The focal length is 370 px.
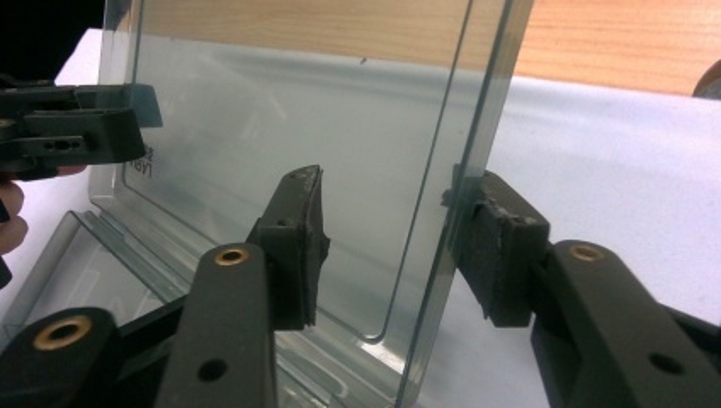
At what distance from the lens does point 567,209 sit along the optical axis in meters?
0.12

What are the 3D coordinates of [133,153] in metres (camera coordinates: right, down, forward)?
(-0.107, -0.023, 0.173)

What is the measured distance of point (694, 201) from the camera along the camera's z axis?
10.1cm

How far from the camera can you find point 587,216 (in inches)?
4.44

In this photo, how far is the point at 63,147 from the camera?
0.16 metres

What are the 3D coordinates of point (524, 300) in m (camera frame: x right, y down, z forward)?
(0.035, 0.021, 0.079)

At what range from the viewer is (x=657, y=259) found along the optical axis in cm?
10.1

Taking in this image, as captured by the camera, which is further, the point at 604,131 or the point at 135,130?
the point at 135,130

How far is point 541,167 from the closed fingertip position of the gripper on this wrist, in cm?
5.7

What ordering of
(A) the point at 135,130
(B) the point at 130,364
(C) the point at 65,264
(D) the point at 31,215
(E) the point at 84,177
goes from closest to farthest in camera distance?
(B) the point at 130,364
(A) the point at 135,130
(C) the point at 65,264
(E) the point at 84,177
(D) the point at 31,215

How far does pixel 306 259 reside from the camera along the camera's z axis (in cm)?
8.0

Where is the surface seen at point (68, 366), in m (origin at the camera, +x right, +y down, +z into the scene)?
(-0.041, 0.023, 0.051)

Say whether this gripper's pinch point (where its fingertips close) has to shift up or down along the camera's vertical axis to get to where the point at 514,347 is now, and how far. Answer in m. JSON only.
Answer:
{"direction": "down", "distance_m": 0.037}

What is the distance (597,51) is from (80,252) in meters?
0.27

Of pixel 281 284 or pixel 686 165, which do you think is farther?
pixel 686 165

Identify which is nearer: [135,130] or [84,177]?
[135,130]

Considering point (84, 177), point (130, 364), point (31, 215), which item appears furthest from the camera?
point (31, 215)

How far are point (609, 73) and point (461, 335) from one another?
120mm

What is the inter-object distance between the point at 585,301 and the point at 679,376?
15 millimetres

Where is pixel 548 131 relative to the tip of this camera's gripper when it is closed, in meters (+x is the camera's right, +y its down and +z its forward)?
(0.056, -0.031, 0.015)

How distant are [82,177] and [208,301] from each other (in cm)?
30.5

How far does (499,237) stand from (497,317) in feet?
0.06

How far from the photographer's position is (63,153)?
0.16 metres

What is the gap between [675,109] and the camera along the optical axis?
0.367 feet

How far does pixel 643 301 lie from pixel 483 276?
0.03m

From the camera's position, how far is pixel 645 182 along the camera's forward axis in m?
0.11

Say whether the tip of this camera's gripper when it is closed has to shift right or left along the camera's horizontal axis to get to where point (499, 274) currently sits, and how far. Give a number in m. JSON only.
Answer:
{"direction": "right", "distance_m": 0.021}
